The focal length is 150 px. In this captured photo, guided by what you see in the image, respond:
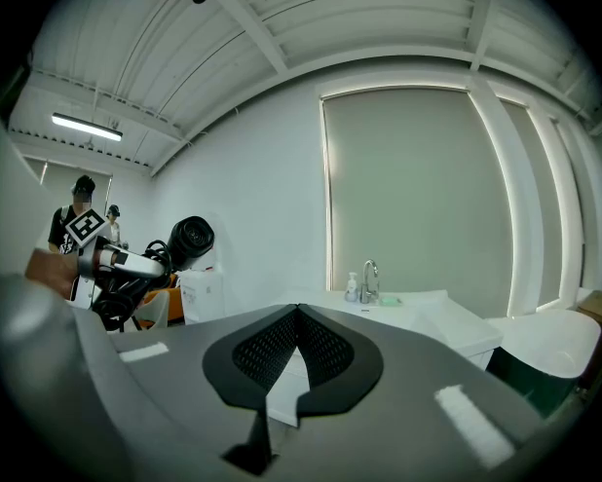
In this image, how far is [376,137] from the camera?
886 millimetres

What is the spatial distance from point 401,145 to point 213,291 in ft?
6.285

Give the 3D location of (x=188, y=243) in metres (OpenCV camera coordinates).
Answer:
(-0.175, 0.006, 0.196)

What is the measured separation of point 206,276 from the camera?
1.128 m

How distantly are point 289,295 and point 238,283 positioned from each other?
0.526 meters

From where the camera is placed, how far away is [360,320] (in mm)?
81

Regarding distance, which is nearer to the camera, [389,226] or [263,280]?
[389,226]

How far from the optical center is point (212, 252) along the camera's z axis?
49.25 inches

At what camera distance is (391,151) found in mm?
846

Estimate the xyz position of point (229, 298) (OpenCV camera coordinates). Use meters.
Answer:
(-0.653, 0.531, 1.229)

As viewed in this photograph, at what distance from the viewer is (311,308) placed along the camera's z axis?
0.099m

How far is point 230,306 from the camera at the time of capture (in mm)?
1225

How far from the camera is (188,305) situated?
1.121m

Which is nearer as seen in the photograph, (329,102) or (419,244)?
(419,244)

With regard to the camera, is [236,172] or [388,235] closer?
[388,235]

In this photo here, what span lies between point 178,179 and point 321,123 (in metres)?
2.280

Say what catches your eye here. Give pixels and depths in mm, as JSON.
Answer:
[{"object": "dryer", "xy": [188, 241], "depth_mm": 197}, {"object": "counter", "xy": [418, 315], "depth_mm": 491}]

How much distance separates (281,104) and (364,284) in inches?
65.68
